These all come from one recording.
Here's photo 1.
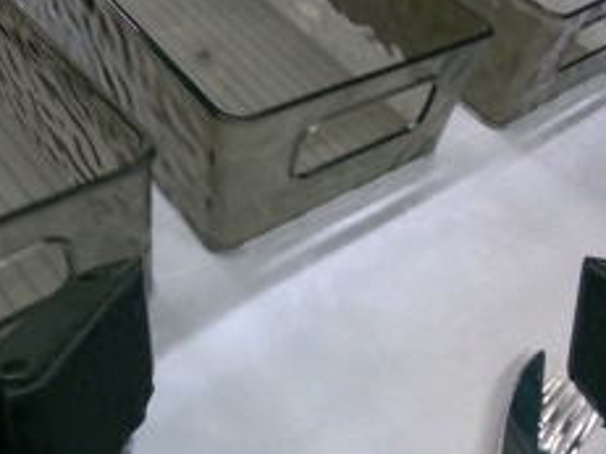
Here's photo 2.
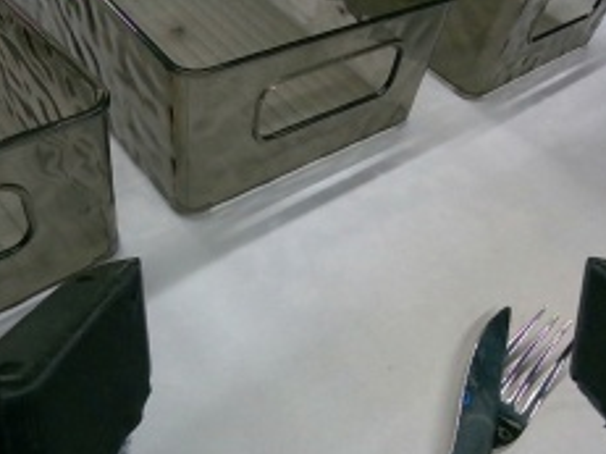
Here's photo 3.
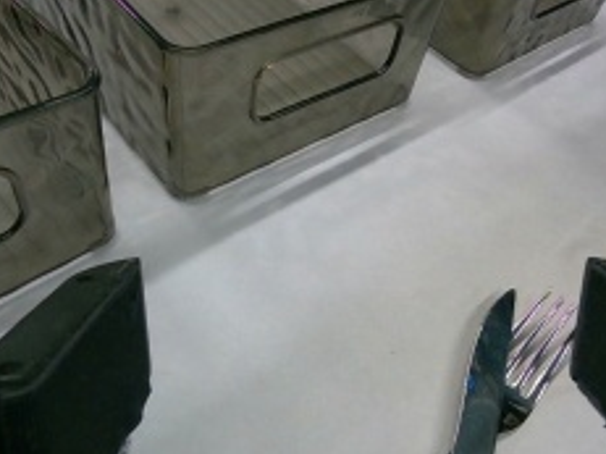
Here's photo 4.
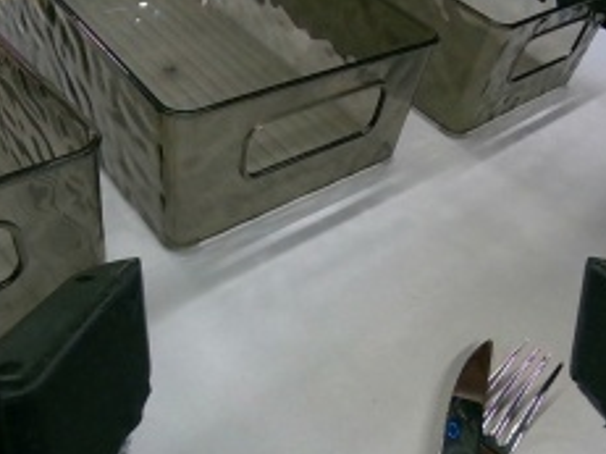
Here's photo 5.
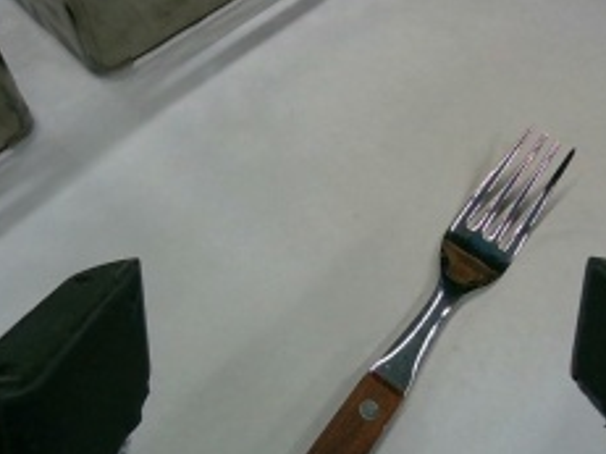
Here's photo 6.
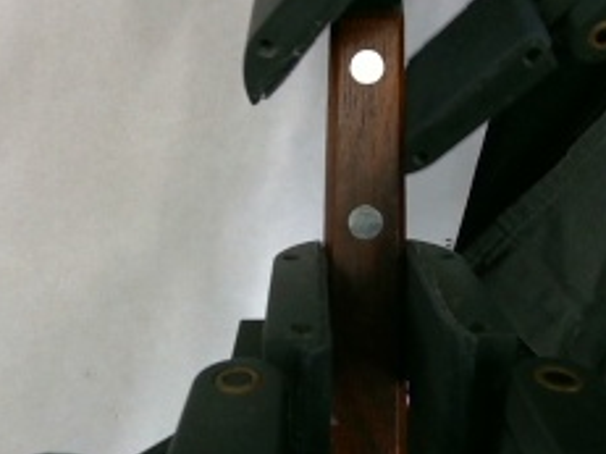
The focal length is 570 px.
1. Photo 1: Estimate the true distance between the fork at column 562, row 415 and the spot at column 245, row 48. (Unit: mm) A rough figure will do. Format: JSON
{"answer_mm": 266}
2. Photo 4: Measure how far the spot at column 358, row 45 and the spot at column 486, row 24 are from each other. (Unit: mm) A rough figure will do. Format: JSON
{"answer_mm": 71}
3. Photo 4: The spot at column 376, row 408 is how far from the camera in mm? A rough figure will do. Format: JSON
{"answer_mm": 222}
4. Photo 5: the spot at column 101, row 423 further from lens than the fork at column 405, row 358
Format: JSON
{"answer": false}
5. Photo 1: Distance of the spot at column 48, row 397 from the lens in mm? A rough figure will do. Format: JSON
{"answer_mm": 64}
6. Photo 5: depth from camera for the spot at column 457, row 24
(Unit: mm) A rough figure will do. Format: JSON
{"answer_mm": 250}
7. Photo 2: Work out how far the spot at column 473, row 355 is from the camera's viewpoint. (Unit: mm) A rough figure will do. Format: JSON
{"answer_mm": 223}
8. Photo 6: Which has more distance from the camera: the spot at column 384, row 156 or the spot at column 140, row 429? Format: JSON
{"answer": "spot at column 140, row 429"}
